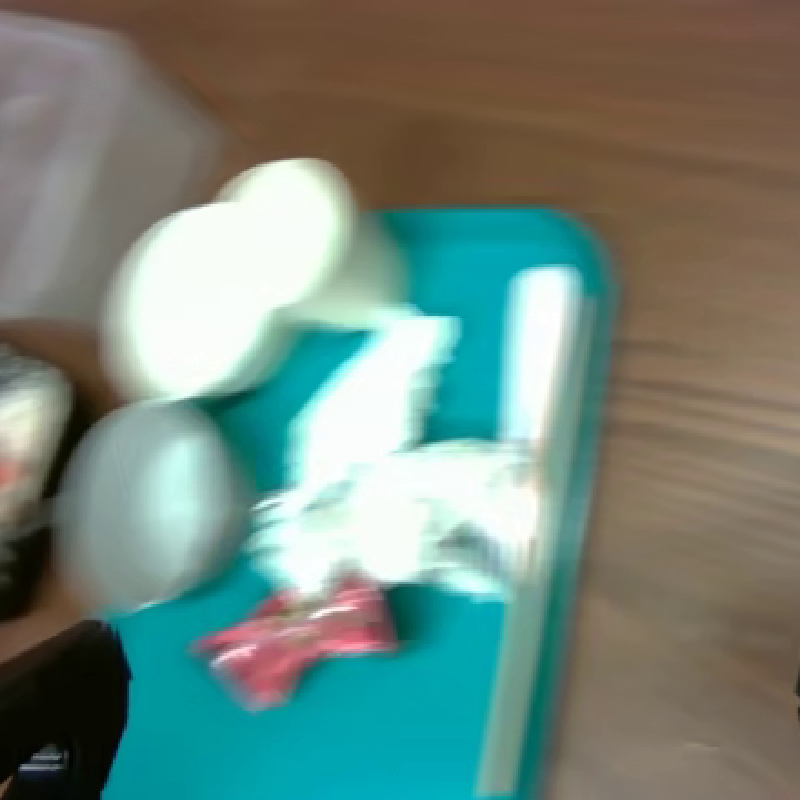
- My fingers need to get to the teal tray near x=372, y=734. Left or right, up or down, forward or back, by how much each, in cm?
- left: 4.8 centimetres, down: 24.4 centimetres and forward: 19.5 centimetres
